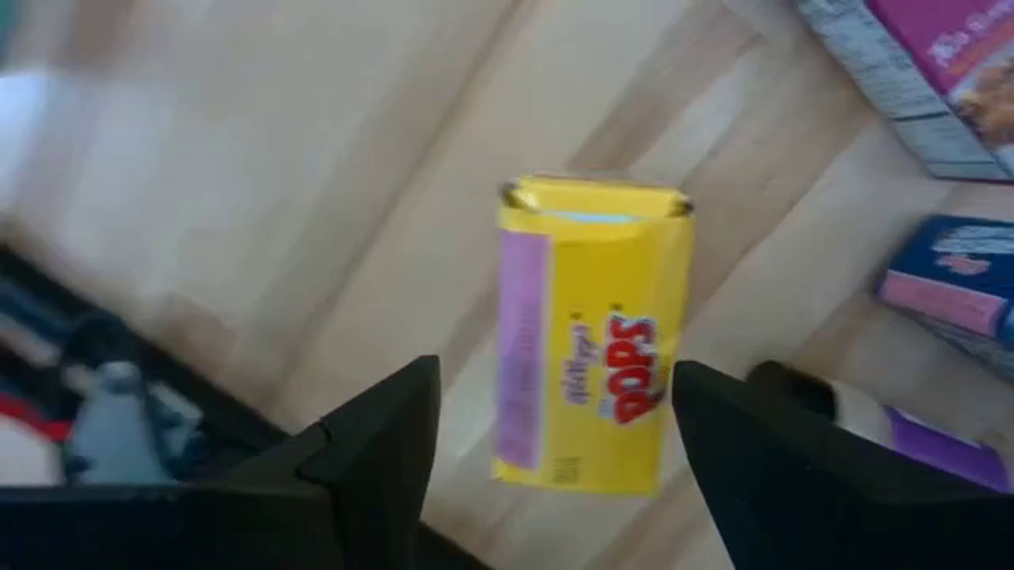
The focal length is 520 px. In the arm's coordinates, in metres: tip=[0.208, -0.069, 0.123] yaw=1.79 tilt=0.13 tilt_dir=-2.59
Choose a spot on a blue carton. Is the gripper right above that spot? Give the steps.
Blue carton: pixel (945, 284)
Where the gripper would land: (558, 374)
Gap right in the picture ≈ 0.139 m
Gap up in the picture ≈ 0.004 m
Picture right, in the arm's axes = (cos(yaw), sin(yaw)) = (cos(1.79), sin(1.79)) = (-0.217, 0.976)
Picture up, in the arm's axes = (-sin(yaw), cos(yaw)) = (-0.976, -0.217)
Move = gap right * picture right + gap up * picture up = 0.139 * (-0.217, 0.976) + 0.004 * (-0.976, -0.217) = (-0.034, 0.135) m
Goal = tip + move = (0.208, -0.069) + (-0.034, 0.135) = (0.174, 0.066) m
Distance to move = sqrt((-0.034)^2 + 0.135^2) = 0.139 m
Lined up (within 0.02 m)? 0.139 >= 0.02, so no
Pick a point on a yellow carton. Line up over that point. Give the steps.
Yellow carton: pixel (596, 235)
Where the gripper would land: (558, 374)
Gap right in the picture ≈ 0.007 m
Gap up in the picture ≈ 0.030 m
Picture right, in the arm's axes = (cos(yaw), sin(yaw)) = (cos(1.79), sin(1.79)) = (-0.217, 0.976)
Picture up, in the arm's axes = (-sin(yaw), cos(yaw)) = (-0.976, -0.217)
Move = gap right * picture right + gap up * picture up = 0.007 * (-0.217, 0.976) + 0.030 * (-0.976, -0.217) = (-0.031, 0.000) m
Goal = tip + move = (0.208, -0.069) + (-0.031, 0.000) = (0.177, -0.069) m
Distance to move = sqrt((-0.031)^2 + 0.000^2) = 0.031 m
Lined up to begin with (within 0.02 m)? 0.031 >= 0.02, so no
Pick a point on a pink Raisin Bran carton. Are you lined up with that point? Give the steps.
Pink Raisin Bran carton: pixel (924, 49)
Where the gripper would land: (558, 374)
Gap right in the picture ≈ 0.116 m
Gap up in the picture ≈ 0.081 m
Picture right, in the arm's axes = (cos(yaw), sin(yaw)) = (cos(1.79), sin(1.79)) = (-0.217, 0.976)
Picture up, in the arm's axes = (-sin(yaw), cos(yaw)) = (-0.976, -0.217)
Move = gap right * picture right + gap up * picture up = 0.116 * (-0.217, 0.976) + 0.081 * (-0.976, -0.217) = (-0.104, 0.096) m
Goal = tip + move = (0.208, -0.069) + (-0.104, 0.096) = (0.104, 0.027) m
Distance to move = sqrt((-0.104)^2 + 0.096^2) = 0.142 m
Lined up (within 0.02 m)? 0.142 >= 0.02, so no
